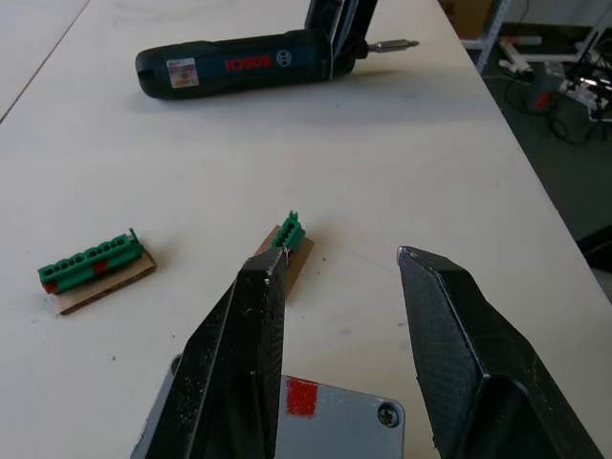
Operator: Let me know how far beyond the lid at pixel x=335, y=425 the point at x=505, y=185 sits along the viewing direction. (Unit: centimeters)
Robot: The point at x=505, y=185 sits 15.3 cm further back.
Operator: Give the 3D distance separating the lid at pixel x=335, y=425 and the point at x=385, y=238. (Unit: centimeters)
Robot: Best guess: 13.3 cm.
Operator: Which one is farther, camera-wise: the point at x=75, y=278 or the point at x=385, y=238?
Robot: The point at x=385, y=238 is the more distant one.
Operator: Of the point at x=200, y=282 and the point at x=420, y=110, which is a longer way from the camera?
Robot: The point at x=420, y=110 is further.
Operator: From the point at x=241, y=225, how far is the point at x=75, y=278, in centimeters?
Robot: Approximately 9.1 cm.
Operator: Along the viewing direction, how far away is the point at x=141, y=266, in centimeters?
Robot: Roughly 20.2 cm.
